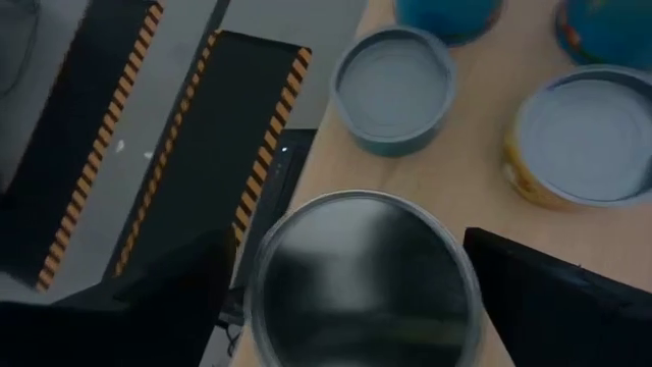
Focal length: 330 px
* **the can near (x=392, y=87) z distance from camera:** 17.6cm
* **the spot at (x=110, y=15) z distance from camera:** 166.2cm
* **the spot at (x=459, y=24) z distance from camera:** 17.9cm
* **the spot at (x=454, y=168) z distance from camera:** 18.5cm
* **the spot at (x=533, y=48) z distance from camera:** 18.4cm
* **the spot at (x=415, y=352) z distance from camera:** 8.5cm
